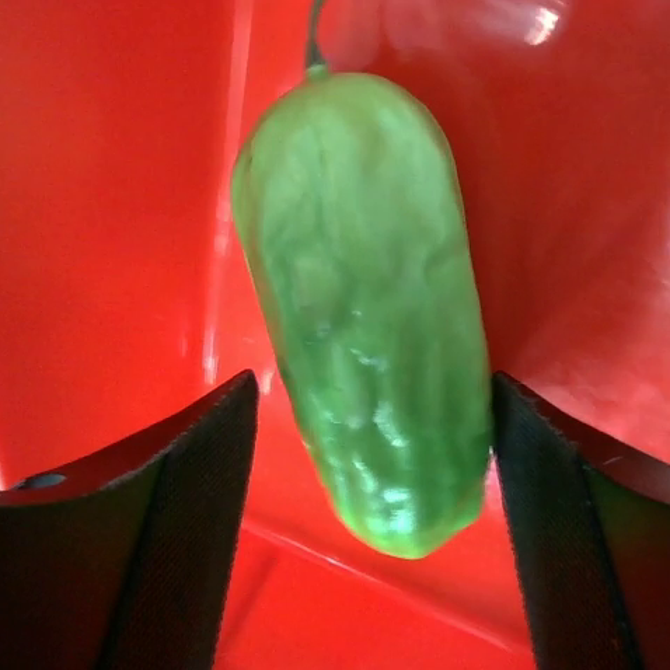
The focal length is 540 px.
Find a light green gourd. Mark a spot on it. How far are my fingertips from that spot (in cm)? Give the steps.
Where the fingertips would meet: at (363, 379), depth ≈ 14.9 cm
Light green gourd: at (360, 278), depth ≈ 10.6 cm
Ahead = object depth - fingertip depth = 10.6 - 14.9 = -4.3 cm
Right of the fingertips ≈ 0.0 cm
Down from the fingertips ≈ -2.5 cm
Total distance = sqrt(ahead^2 + right^2 + down^2) = sqrt((-4.3)^2 + 0.0^2 + (-2.5)^2) = 5.0 cm
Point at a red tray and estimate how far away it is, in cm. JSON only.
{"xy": [74, 208], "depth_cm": 10.7}
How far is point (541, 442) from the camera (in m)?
0.096
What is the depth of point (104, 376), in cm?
13.6
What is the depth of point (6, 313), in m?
0.103
